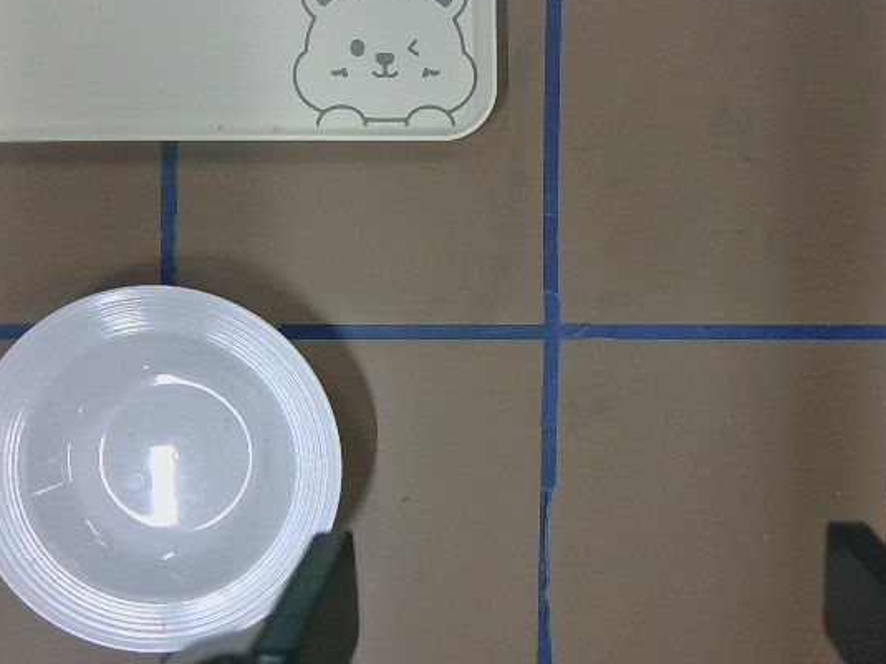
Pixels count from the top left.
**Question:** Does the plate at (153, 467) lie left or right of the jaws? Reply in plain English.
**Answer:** Horizontally, the plate at (153, 467) is offset from the gripper to the left.

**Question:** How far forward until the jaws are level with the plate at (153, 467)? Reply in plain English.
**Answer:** The fingertips would come level with the plate at (153, 467) after a forward move of 0.316 meters.

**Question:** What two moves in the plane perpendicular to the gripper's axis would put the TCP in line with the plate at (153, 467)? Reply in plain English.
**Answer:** The in-plane displacement from the gripper axis to the plate at (153, 467) amounts to 0.250 meters left and 0.105 meters down.

